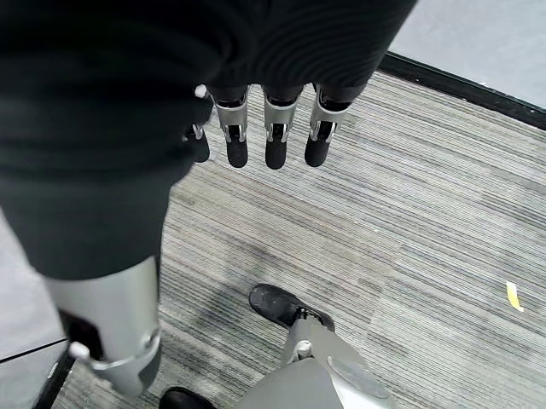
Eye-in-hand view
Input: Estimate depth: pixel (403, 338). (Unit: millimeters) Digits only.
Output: 563
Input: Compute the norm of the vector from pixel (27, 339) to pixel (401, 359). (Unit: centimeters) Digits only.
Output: 69.8
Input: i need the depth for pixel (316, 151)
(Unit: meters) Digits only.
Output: 0.187
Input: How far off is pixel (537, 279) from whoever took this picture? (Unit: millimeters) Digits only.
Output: 565
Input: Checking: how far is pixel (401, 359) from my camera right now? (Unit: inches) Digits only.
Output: 21.9
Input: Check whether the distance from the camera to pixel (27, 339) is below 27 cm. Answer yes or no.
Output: No.
